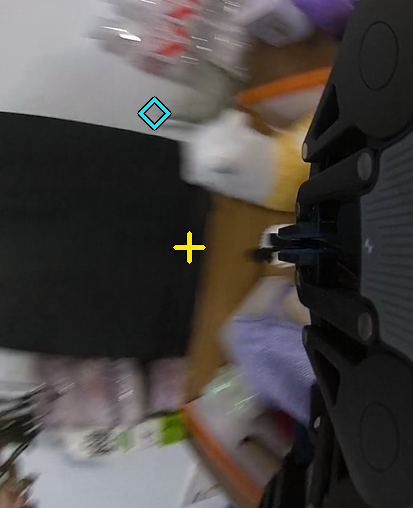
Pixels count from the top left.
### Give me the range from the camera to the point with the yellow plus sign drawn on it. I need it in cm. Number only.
28.8

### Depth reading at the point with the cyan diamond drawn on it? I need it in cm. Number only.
32.2

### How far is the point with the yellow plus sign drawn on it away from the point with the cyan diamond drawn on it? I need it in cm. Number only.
18.8

